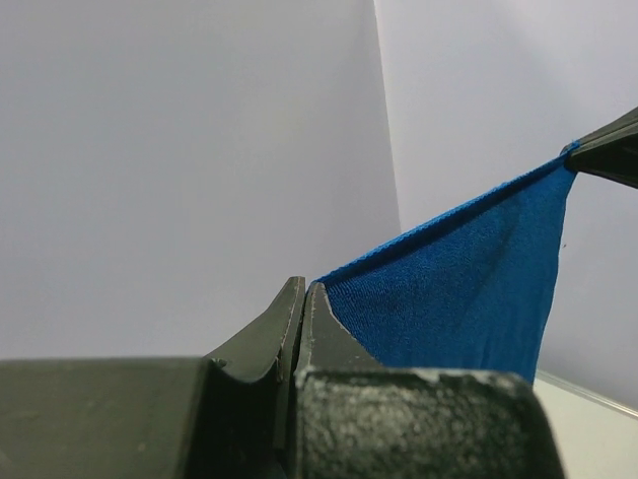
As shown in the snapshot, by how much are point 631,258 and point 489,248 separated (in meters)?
0.684

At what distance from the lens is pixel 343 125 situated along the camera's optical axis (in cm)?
94.5

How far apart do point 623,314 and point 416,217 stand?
0.507 metres

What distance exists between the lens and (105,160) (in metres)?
0.633

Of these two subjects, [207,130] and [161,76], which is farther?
[207,130]

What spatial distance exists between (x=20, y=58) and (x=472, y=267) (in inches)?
25.33

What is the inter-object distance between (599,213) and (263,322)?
2.793ft

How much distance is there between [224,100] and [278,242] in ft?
1.019

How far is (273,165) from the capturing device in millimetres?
838

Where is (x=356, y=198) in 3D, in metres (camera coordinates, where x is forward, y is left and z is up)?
(1.019, -0.095, 0.104)

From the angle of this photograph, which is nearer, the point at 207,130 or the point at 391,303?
the point at 391,303

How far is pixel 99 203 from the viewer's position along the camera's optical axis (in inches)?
25.13

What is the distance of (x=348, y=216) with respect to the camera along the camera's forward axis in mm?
1011

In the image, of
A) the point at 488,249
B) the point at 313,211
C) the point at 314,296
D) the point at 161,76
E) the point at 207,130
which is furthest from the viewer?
the point at 313,211

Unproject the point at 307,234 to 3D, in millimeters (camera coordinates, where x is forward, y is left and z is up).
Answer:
(936, 26, 10)

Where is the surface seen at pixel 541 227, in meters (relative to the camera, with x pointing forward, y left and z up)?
(0.294, -0.164, 0.009)

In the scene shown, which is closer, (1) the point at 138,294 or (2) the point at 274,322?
(2) the point at 274,322

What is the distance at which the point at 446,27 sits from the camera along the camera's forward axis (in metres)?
0.839

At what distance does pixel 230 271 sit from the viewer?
818mm

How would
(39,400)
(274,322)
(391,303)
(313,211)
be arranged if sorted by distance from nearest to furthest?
(39,400) < (274,322) < (391,303) < (313,211)

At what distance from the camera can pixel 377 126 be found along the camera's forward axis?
1020 millimetres

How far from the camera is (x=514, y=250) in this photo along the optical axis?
10.69 inches

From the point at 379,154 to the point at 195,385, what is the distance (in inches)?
41.39
